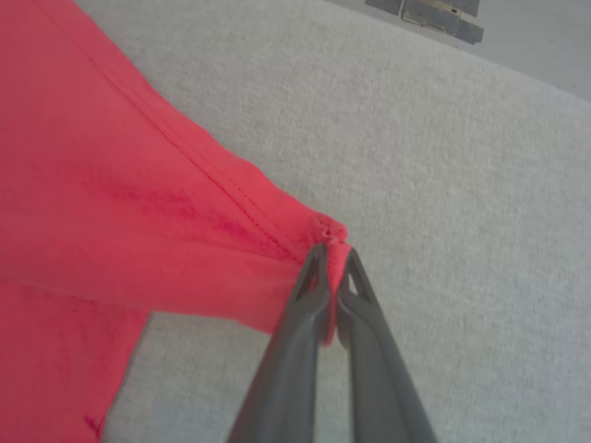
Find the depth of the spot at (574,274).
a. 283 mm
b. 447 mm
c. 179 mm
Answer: c. 179 mm
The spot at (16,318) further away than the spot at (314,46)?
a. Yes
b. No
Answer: b. No
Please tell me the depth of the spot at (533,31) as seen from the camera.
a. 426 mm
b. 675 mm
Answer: b. 675 mm
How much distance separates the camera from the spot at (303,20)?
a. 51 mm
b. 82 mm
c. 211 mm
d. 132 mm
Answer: c. 211 mm
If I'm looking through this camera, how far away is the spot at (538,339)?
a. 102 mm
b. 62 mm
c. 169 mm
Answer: c. 169 mm
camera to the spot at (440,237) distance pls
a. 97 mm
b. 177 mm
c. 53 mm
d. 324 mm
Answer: b. 177 mm
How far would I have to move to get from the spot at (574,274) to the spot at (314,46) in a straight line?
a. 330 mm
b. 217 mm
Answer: b. 217 mm
